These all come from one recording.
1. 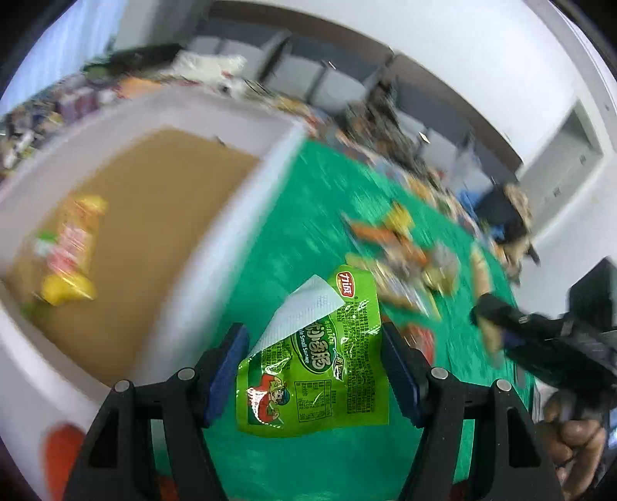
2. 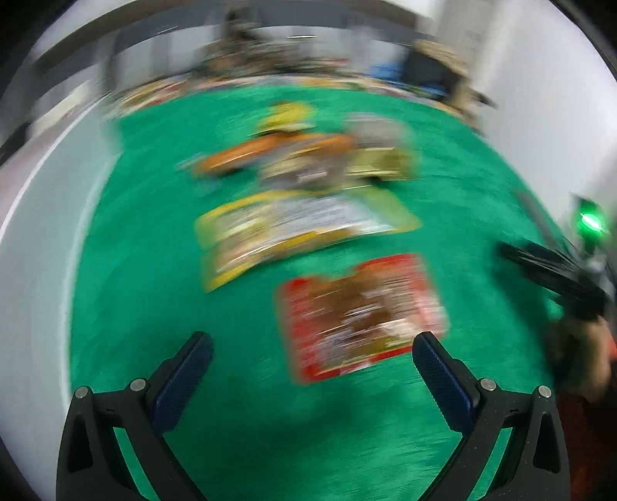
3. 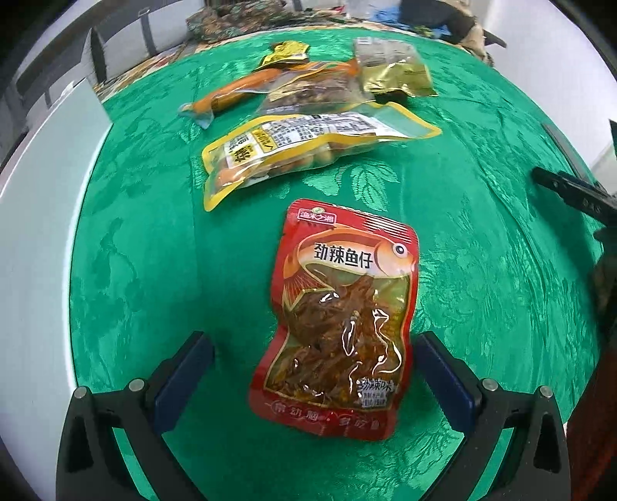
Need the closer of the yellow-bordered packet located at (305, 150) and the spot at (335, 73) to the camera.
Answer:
Pretty sure it's the yellow-bordered packet located at (305, 150).
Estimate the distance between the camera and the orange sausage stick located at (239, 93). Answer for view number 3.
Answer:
Maybe 164 millimeters.
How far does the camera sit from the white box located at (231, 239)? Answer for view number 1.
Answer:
It's about 187 millimeters away.
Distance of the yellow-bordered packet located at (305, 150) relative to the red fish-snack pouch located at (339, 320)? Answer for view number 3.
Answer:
Estimated: 87 millimeters.
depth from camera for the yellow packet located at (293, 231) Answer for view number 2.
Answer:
Approximately 153 millimeters.
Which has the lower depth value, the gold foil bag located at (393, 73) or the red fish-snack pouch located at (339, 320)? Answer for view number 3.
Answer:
the red fish-snack pouch
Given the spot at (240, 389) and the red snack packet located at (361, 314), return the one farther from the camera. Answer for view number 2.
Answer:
The red snack packet located at (361, 314), it's more distant.
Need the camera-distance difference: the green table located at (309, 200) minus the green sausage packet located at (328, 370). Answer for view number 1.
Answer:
Close to 316 millimeters.
